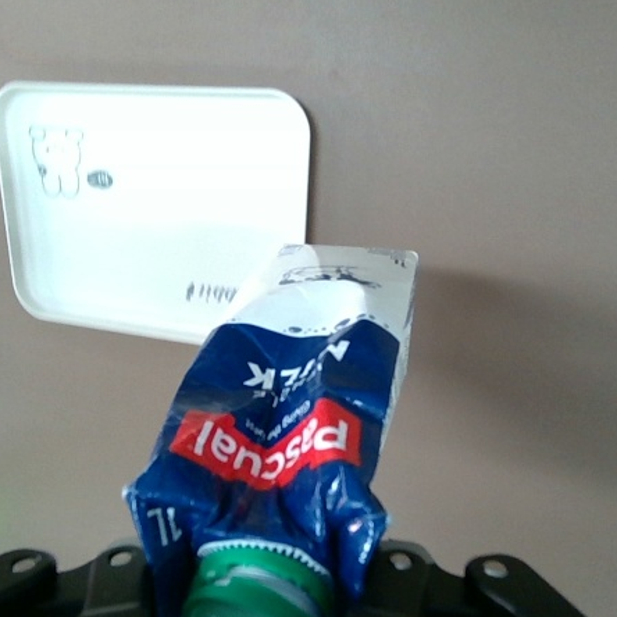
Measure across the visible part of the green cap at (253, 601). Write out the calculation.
Actual size ≈ 2.9 cm
Endpoints: (186, 601), (331, 601)
Size in pixels = 331 - 186 = 145 px
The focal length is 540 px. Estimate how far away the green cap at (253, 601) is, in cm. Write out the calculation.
Distance = focal length × actual size / size in pixels = 540 × 2.9 / 145 = 10.8 cm
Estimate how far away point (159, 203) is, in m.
0.481
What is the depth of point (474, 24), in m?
0.373
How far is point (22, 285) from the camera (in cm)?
54.8
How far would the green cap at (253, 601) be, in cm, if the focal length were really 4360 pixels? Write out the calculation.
Distance = focal length × actual size / size in pixels = 4360 × 2.9 / 145 = 87.2 cm
